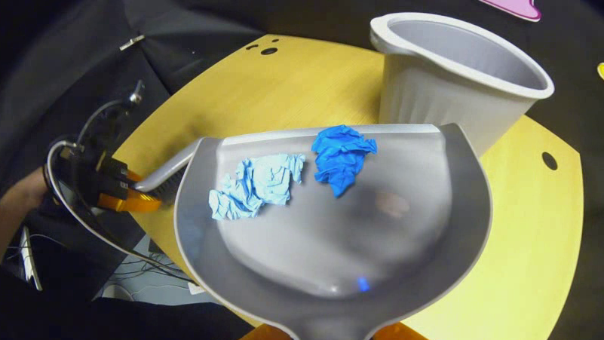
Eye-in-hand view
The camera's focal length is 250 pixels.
I need to know which is nearer the camera, the dark blue wad at pixel (341, 154) or the surface at (209, 105). Answer in JSON.
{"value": "dark blue wad at pixel (341, 154)"}
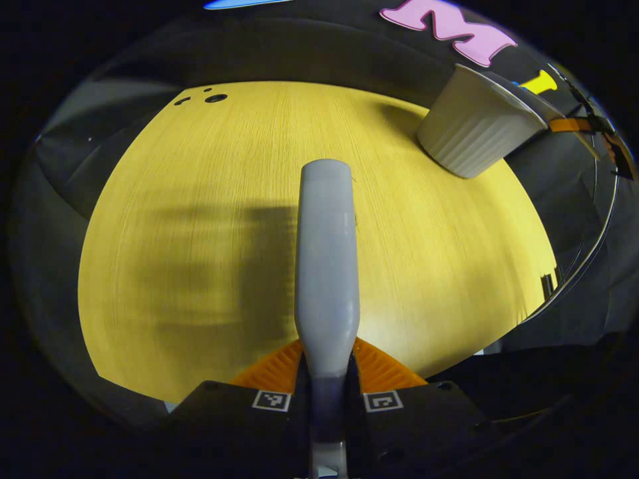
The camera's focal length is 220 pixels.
I need to know which is nearer the camera, the surface at (470, 189) or the surface at (343, 208). Answer in JSON.
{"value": "surface at (343, 208)"}
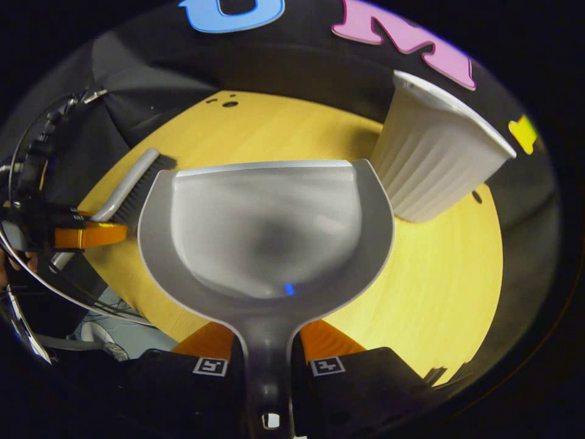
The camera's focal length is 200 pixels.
I need to know which is nearer the camera, the surface at (226, 291) or the dustpan at pixel (269, 231). Answer in JSON.
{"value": "surface at (226, 291)"}
